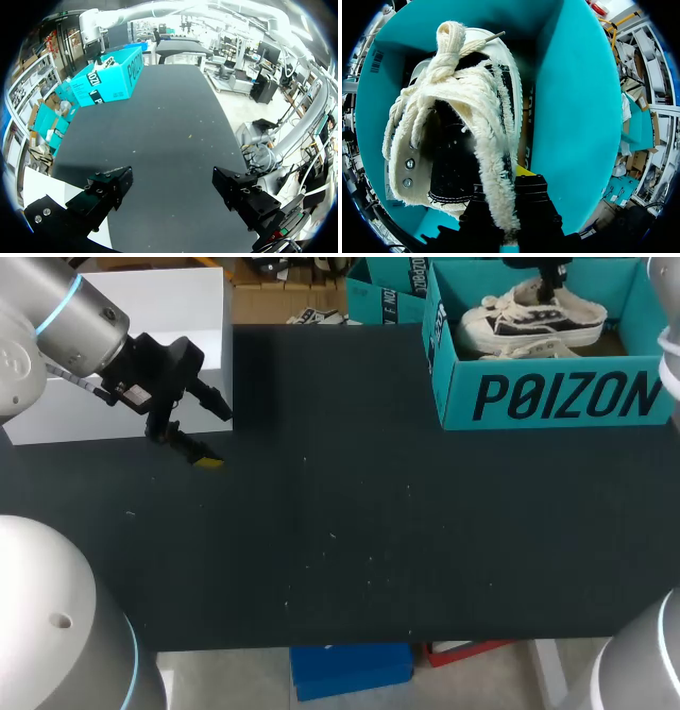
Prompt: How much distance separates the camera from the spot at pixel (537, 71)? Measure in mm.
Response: The depth of the spot at pixel (537, 71) is 162 mm.

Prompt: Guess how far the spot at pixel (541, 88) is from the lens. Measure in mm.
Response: The distance from the camera to the spot at pixel (541, 88) is 152 mm.

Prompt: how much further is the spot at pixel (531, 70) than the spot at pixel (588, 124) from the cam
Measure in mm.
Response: The offset in depth of the spot at pixel (531, 70) relative to the spot at pixel (588, 124) is 101 mm.

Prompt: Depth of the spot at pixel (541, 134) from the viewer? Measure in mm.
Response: The spot at pixel (541, 134) appears at a camera distance of 151 mm.

